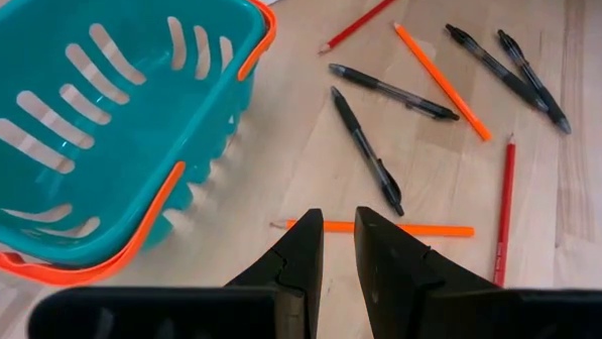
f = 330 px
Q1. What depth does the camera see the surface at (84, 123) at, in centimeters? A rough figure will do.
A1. 29 cm

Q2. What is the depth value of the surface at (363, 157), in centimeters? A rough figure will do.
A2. 30 cm

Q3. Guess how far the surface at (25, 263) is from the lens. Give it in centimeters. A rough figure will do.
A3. 17 cm

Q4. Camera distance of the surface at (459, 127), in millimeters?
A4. 324 mm

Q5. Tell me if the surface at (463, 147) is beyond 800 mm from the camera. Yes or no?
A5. No

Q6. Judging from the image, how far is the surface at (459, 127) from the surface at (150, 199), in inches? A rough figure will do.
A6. 11 in

